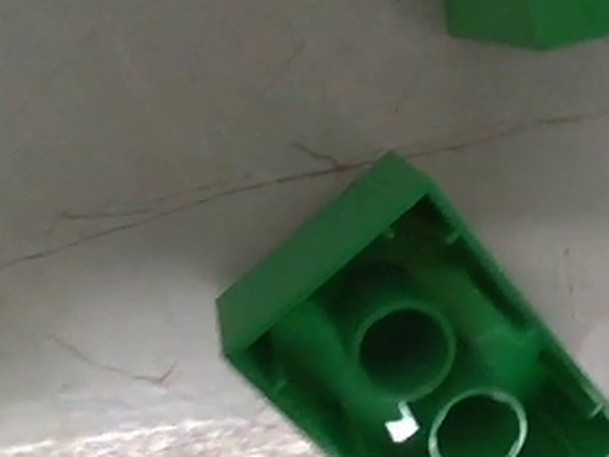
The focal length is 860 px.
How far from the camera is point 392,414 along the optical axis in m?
0.111

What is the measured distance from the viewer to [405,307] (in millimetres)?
103

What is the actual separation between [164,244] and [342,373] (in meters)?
0.031

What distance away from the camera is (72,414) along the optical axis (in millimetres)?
124

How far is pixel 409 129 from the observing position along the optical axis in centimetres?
12.0

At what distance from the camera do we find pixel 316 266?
0.334 ft

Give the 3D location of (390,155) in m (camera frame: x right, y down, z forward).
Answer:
(0.012, -0.010, 0.115)

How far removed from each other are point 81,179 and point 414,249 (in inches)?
1.76

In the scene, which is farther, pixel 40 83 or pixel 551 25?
pixel 40 83

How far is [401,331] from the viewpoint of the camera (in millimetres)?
109

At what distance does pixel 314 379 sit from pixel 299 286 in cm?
1.5

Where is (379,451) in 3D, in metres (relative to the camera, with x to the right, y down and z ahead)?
(0.010, 0.029, 0.112)

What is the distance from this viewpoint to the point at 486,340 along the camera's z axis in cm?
11.1

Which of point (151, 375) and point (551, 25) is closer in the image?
point (551, 25)

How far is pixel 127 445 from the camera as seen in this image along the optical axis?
127mm

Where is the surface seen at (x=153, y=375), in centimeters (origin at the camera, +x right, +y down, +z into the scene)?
(-2.1, 2.1, 12.4)

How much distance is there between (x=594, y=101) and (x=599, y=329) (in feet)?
0.121

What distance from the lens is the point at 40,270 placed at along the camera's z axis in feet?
0.388

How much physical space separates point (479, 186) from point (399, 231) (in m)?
0.022

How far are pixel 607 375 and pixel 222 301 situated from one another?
0.211ft

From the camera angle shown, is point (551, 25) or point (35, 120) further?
point (35, 120)
